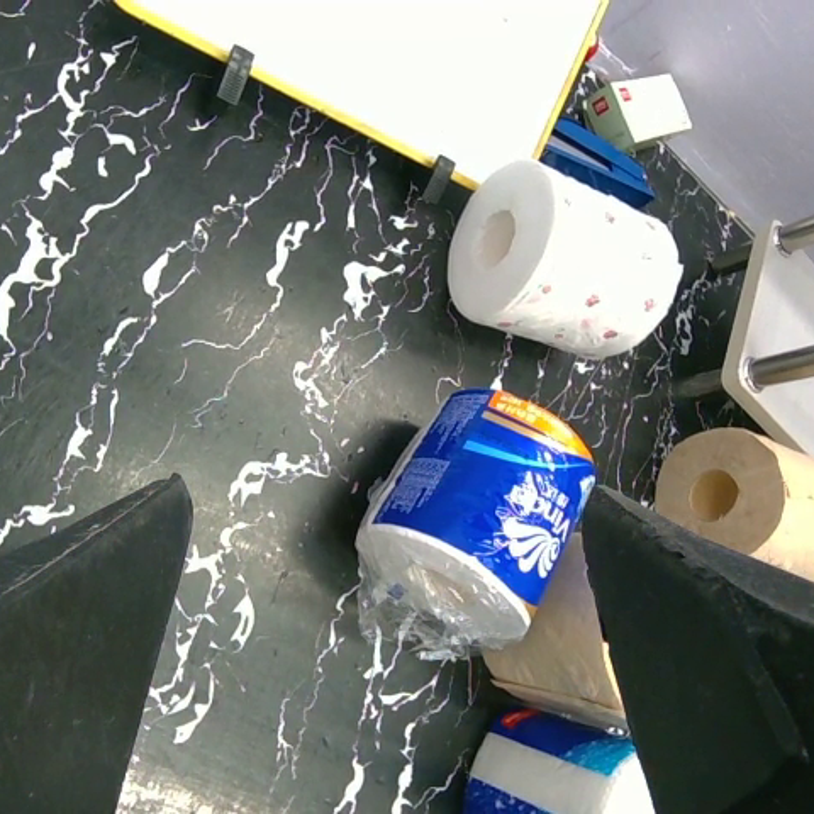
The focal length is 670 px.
**Question:** To drop the white roll seen at (x=555, y=263) out of the shot soonest, which way should the camera pan, right or left?
(A) right
(B) left
**Answer:** (B)

**Question:** Would a robot that believes the white roll seen at (x=555, y=263) is further right than the tan roll seen at (x=753, y=496) in this view be mistaken?
(A) no
(B) yes
**Answer:** (B)

**Question:** Would the left arm have the shorter reach to the tan roll seen at (x=753, y=496), if arms stood at the photo's left and right edges?
(A) yes
(B) no
**Answer:** (B)

